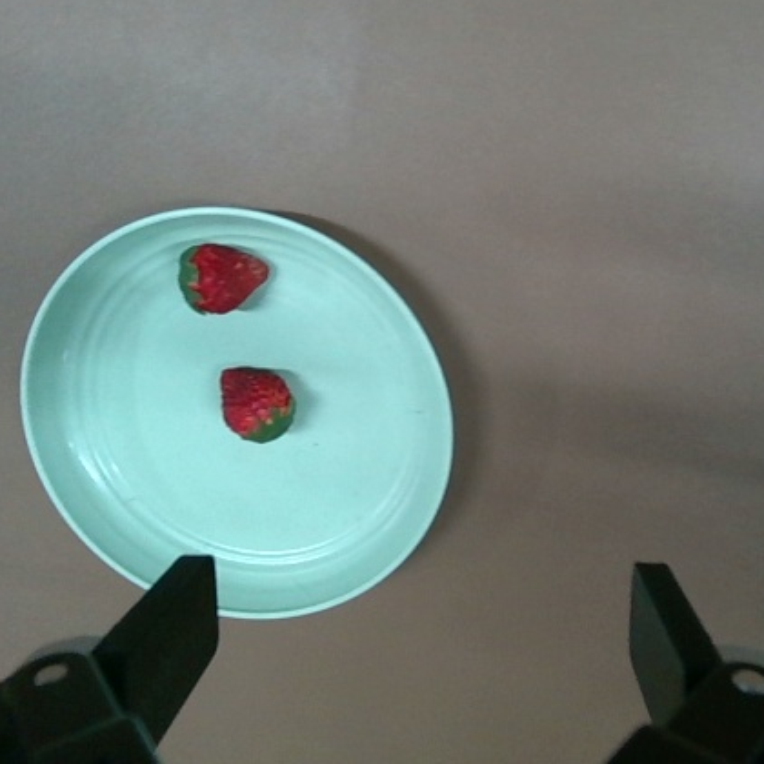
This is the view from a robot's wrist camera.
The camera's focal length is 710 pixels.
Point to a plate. <100, 492>
